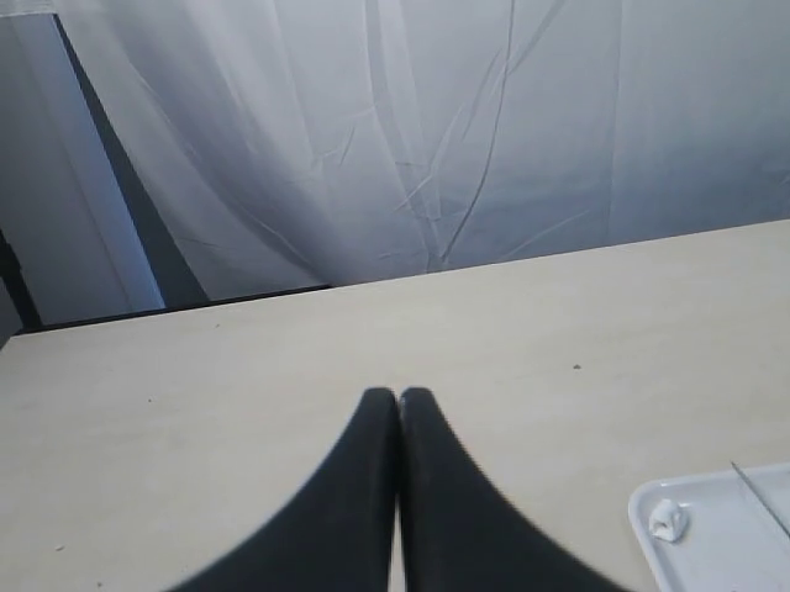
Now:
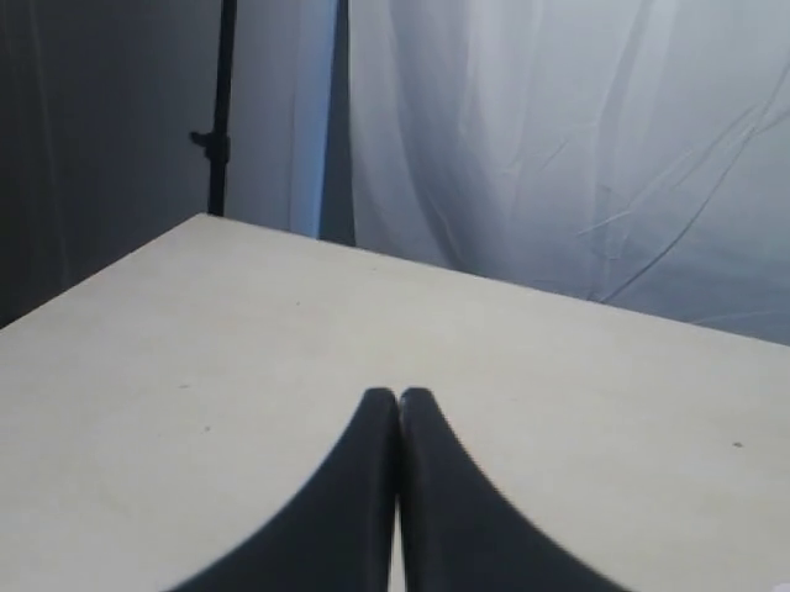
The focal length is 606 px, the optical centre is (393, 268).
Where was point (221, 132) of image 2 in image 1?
[1, 242]
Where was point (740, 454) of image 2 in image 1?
[578, 376]
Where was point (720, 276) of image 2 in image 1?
[526, 202]
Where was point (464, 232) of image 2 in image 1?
[297, 241]
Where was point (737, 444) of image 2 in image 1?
[577, 366]
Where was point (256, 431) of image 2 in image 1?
[151, 564]
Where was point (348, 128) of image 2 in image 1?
[141, 180]
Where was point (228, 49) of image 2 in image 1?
out of view
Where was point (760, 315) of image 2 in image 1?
[569, 221]
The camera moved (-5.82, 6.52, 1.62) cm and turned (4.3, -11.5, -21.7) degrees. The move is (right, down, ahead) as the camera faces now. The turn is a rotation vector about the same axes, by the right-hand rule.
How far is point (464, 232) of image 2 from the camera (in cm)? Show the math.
In image 1: (297, 241)
Lens distortion: small
Corrected for the turn = (297, 241) rotated by (-4.3, 11.5, 21.7) degrees = (425, 275)
Disparity in y = 275 - 232 = 43 px
Pixels from centre = 275 - 268 = 7 px
Depth = (focal length * move down - pixels from centre * move ahead) / disparity = (606 * 6.52 - 7 * 1.62) / 43 = (3951.12 - 11.34) / 43 = 3939.78 / 43 = 91.6 cm
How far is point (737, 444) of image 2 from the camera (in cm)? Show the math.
In image 1: (577, 366)
Lens distortion: small
Corrected for the turn = (577, 366) rotated by (-4.3, 11.5, 21.7) degrees = (657, 514)
Disparity in x = 657 - 737 = -80 px
Pixels from centre = 657 - 393 = 264 px
Depth = (focal length * move right - pixels from centre * move ahead) / disparity = (606 * (-5.82) - 264 * 1.62) / (-80) = (-3526.92 - 427.68) / (-80) = -3954.6 / (-80) = 49.4 cm
